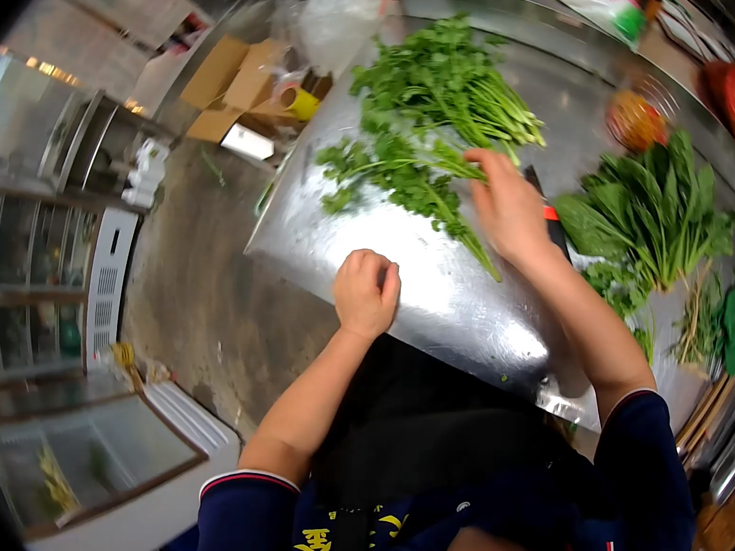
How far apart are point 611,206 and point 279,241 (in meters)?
0.504

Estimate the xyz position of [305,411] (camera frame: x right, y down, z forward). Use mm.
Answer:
(-69, 149, 294)

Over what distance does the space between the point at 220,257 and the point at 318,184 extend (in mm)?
1144

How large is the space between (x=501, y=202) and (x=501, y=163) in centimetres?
4.8

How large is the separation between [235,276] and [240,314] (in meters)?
0.184

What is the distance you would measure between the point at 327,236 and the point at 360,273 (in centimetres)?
10.0

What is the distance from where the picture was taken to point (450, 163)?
0.307 meters

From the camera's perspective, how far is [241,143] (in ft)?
3.400

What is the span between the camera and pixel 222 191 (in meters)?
1.412

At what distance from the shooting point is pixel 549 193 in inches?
13.73

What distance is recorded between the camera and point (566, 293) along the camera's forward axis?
0.238 metres

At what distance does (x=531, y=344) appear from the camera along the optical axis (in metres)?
0.345

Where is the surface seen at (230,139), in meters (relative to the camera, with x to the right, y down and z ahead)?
(-0.590, -0.580, 1.050)

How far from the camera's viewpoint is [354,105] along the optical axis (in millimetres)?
443

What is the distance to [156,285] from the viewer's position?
1546mm

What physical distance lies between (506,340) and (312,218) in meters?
0.340

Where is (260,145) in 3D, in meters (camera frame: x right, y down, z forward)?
(-0.424, -0.510, 1.014)

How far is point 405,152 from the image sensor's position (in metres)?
0.315
